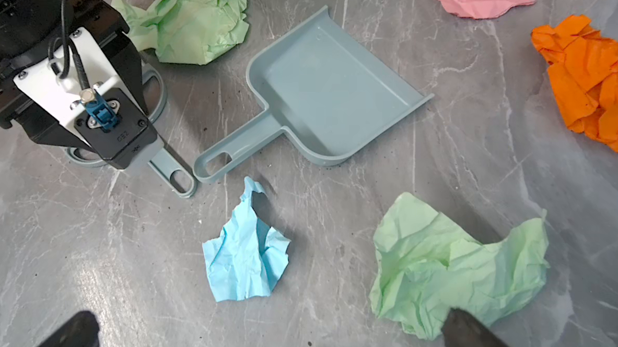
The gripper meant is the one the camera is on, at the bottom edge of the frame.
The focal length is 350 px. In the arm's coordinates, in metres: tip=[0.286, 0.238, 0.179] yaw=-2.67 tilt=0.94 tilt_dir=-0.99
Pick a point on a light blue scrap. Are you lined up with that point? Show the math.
Light blue scrap: at (244, 253)
Going straight down, the gripper lands at: (301, 320)
Offset right in the image ≈ -0.038 m
Offset up in the image ≈ 0.041 m
Image right, in the arm's axes = (cos(yaw), sin(yaw)) = (cos(-2.67), sin(-2.67)) = (-0.891, -0.454)
Image up, in the arm's axes = (-sin(yaw), cos(yaw)) = (0.454, -0.891)
Move = offset right × image right + offset up × image up = -0.038 × (-0.891, -0.454) + 0.041 × (0.454, -0.891) = (0.052, -0.019) m
New position = tip + move = (0.286, 0.238) + (0.052, -0.019) = (0.338, 0.219) m
Length of the move = √(0.052² + (-0.019)²) = 0.055 m
Lined up (within 0.02 m)? 0.055 ≥ 0.02, so no
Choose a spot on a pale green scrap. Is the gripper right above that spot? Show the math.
Pale green scrap: at (458, 264)
Going straight down, the gripper lands at: (301, 320)
Offset right in the image ≈ 0.096 m
Offset up in the image ≈ 0.028 m
Image right, in the arm's axes = (cos(yaw), sin(yaw)) = (cos(-2.67), sin(-2.67)) = (-0.891, -0.454)
Image up, in the arm's axes = (-sin(yaw), cos(yaw)) = (0.454, -0.891)
Move = offset right × image right + offset up × image up = 0.096 × (-0.891, -0.454) + 0.028 × (0.454, -0.891) = (-0.073, -0.069) m
New position = tip + move = (0.286, 0.238) + (-0.073, -0.069) = (0.213, 0.169) m
Length of the move = √((-0.073)² + (-0.069)²) = 0.100 m
Lined up (within 0.02 m)? 0.100 ≥ 0.02, so no
